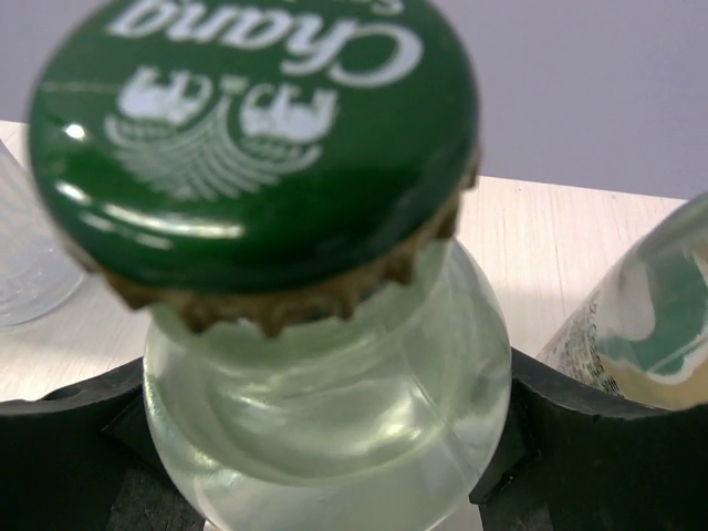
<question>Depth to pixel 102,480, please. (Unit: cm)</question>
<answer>6.4 cm</answer>
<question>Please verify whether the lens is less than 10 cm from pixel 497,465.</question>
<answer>Yes</answer>
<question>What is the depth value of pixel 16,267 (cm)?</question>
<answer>17.7 cm</answer>
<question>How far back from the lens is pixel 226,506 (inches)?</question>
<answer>2.8 in</answer>
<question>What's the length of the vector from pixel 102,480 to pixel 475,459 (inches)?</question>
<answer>2.4 in</answer>
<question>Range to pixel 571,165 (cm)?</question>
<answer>26.4 cm</answer>
